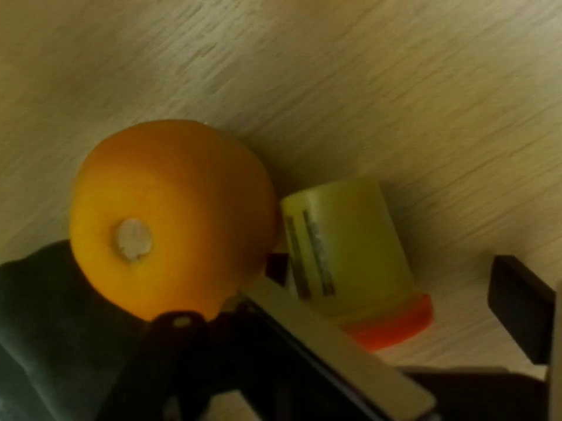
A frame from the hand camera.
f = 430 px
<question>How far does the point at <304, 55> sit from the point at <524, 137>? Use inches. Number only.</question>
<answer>3.6</answer>
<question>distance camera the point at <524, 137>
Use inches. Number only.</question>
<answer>6.1</answer>
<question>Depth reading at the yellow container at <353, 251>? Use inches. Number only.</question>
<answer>5.4</answer>
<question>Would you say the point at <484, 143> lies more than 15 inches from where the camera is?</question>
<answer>no</answer>
